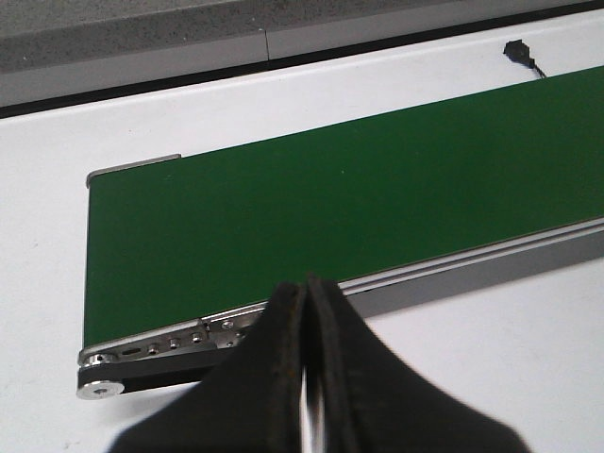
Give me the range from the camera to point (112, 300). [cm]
About 31.7 cm.
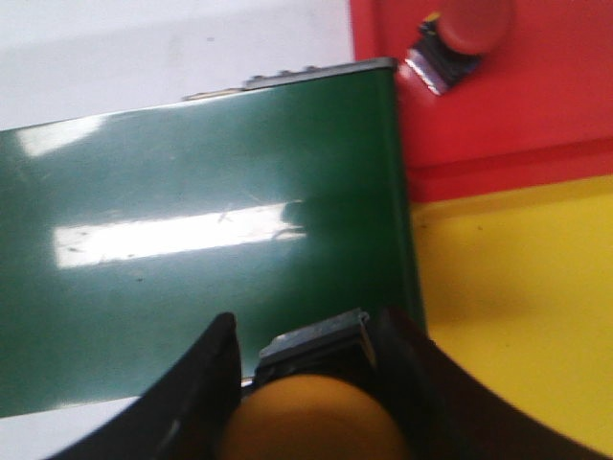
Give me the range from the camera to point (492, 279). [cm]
About 30.9 cm.
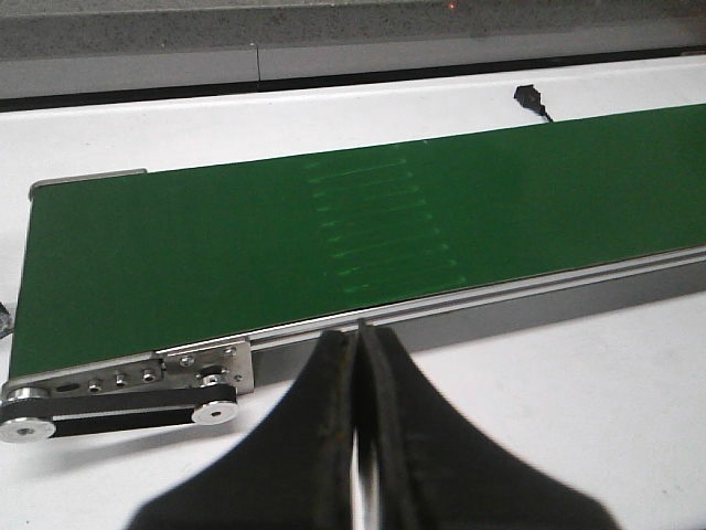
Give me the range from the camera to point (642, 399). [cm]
About 38.3 cm.
